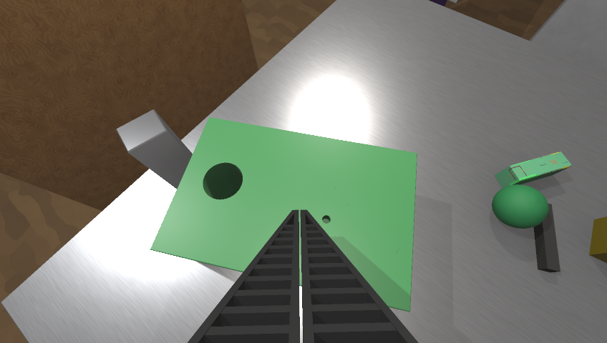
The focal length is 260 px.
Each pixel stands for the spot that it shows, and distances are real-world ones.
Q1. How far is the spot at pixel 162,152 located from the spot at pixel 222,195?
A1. ~2.4 inches.

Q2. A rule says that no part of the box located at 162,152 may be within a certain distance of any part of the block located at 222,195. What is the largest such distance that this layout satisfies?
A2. ~0.6 inches.

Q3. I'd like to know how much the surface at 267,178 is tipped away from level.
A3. ~0°.

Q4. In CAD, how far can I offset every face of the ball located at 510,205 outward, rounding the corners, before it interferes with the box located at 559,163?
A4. ~0.2 inches.

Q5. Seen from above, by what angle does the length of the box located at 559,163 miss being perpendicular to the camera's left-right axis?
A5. ~77°.

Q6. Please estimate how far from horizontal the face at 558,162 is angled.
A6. ~0°.

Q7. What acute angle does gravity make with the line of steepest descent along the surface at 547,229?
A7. ~89°.

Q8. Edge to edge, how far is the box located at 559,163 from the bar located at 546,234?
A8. ~0.9 inches.

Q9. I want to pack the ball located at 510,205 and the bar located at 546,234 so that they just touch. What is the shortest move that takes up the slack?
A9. ~0.3 inches.

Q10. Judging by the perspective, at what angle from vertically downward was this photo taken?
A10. ~24°.

